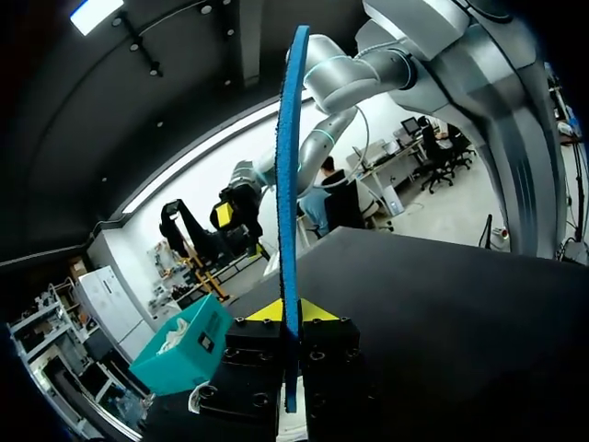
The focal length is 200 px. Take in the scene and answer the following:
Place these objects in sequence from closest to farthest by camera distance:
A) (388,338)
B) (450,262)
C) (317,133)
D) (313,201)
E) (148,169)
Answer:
(388,338) → (450,262) → (317,133) → (313,201) → (148,169)

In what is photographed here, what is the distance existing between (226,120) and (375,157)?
2.722 meters

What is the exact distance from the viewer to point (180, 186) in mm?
2946

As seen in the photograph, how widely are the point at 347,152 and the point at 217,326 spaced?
3436 mm

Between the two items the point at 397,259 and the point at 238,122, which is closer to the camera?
the point at 397,259

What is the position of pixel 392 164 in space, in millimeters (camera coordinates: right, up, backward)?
(1897, 1169, -3243)

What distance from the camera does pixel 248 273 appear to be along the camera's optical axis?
3.157 metres

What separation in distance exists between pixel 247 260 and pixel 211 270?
2.283 ft

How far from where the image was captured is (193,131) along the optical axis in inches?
101.32

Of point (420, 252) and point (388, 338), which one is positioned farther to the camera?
point (420, 252)

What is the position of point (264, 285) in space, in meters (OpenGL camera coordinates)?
(-0.133, -0.281, -0.872)

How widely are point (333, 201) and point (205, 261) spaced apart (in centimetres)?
185.3

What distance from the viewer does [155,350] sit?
1.555 feet

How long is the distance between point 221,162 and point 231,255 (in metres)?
1.574

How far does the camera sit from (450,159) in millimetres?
2269

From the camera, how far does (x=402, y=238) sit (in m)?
0.515

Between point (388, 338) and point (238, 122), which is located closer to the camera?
point (388, 338)

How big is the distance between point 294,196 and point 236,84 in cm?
358.2

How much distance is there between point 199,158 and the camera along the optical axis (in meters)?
2.963

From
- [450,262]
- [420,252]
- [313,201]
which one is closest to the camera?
[450,262]

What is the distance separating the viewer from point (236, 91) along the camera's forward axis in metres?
2.632

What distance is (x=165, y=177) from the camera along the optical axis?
2.612 meters

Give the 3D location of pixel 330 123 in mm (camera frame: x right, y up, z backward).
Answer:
(134, 360, -615)
